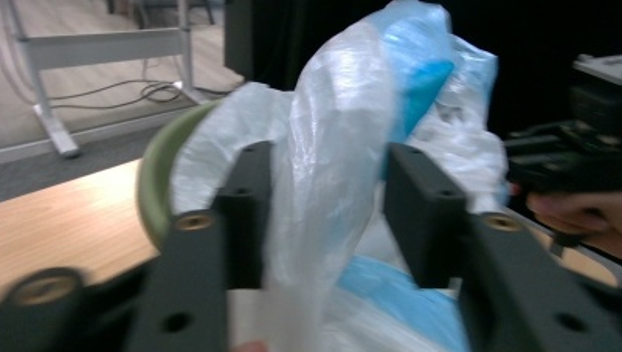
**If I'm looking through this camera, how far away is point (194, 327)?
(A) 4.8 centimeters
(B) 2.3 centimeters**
A

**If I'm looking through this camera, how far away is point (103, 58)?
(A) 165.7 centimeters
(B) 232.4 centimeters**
A

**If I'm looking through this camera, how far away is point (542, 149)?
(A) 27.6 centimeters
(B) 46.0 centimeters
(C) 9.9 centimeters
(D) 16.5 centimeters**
A

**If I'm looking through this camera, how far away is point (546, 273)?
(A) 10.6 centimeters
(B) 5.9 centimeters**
B

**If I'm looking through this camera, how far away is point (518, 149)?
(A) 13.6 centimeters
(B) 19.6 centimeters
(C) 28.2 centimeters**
C

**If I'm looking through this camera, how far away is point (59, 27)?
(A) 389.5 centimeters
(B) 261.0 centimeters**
B

